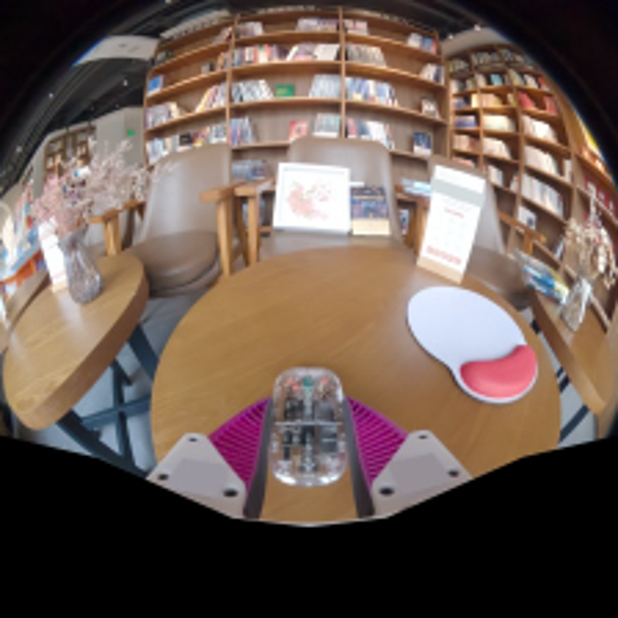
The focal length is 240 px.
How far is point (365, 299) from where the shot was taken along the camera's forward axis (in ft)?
1.217

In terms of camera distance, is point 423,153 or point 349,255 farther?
point 423,153

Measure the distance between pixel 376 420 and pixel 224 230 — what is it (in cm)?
78.4

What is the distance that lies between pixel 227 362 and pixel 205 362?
0.091 ft

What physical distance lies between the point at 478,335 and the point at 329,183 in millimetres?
816

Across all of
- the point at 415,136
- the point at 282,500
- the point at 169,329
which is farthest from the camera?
the point at 415,136

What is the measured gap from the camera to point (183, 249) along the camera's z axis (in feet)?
2.588

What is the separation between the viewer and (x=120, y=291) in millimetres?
373

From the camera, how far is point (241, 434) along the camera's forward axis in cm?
10.6

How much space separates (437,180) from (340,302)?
0.311m

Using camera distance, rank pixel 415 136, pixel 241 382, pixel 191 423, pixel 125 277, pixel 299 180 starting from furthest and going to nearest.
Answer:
pixel 415 136 → pixel 299 180 → pixel 125 277 → pixel 241 382 → pixel 191 423

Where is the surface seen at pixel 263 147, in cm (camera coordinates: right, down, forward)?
(-39.1, -136.8, 170.1)

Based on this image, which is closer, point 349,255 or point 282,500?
point 282,500

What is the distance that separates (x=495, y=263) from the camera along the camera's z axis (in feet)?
2.626

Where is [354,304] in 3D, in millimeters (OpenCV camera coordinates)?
(68, -5, 360)

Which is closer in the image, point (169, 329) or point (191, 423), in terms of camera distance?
point (191, 423)

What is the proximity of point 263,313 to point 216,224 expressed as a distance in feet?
2.713

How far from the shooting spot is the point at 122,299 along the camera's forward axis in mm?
348

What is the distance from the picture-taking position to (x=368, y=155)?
0.885 metres

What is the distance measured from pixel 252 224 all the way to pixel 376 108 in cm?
159.9

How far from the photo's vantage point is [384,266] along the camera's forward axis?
0.468 m

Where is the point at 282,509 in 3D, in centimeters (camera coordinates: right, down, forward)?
(-2.1, 15.8, 13.8)

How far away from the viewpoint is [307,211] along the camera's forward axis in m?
0.897
